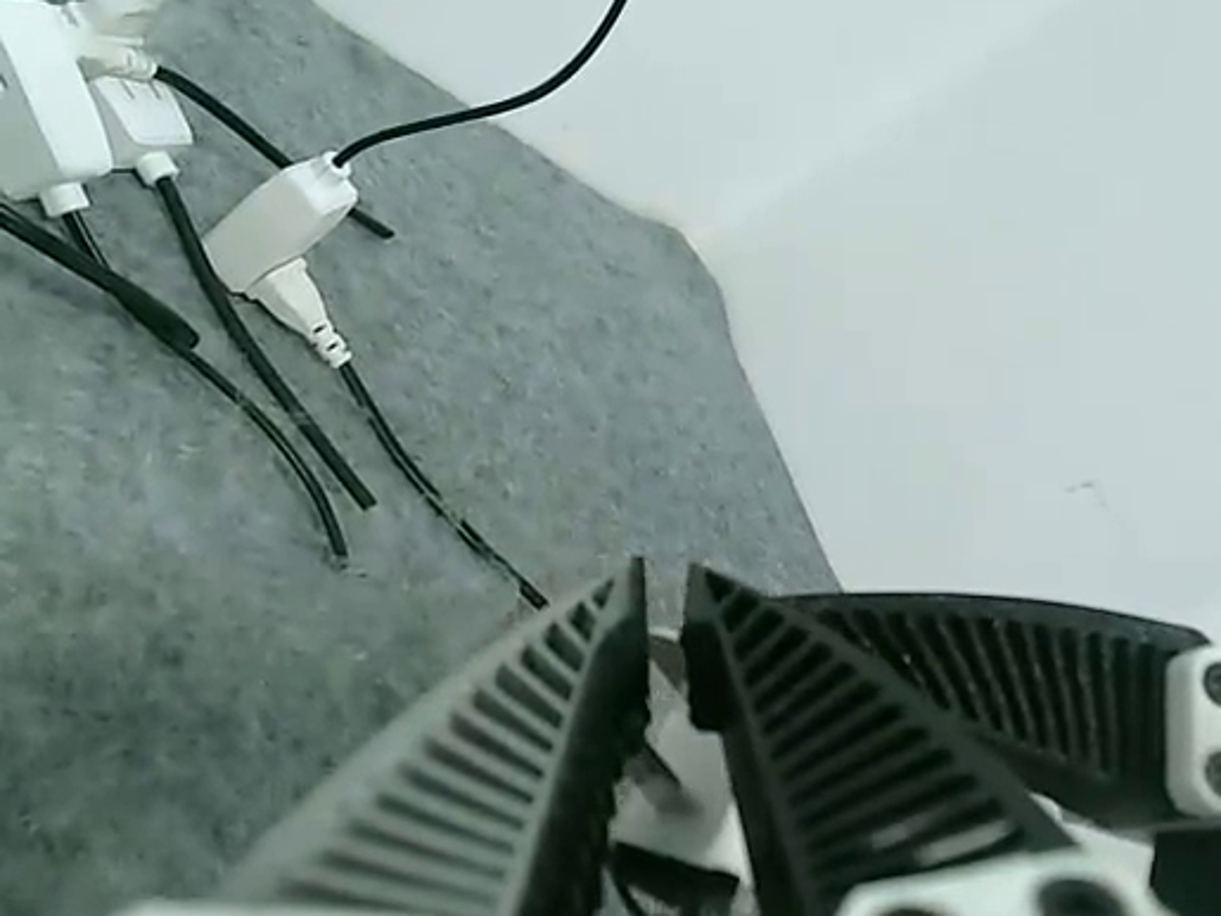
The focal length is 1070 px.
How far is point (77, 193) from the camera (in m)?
0.30
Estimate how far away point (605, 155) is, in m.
0.70
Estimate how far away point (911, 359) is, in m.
0.74
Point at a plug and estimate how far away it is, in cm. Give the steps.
Location: (55, 145)
Opposite edges: (55, 8), (55, 207)
Apparent size = 207 − 8 = 199 px
Actual size ≈ 5.5 cm
Depth = focal length × actual size / apparent size = 1070 × 5.5 / 199 = 29.6 cm
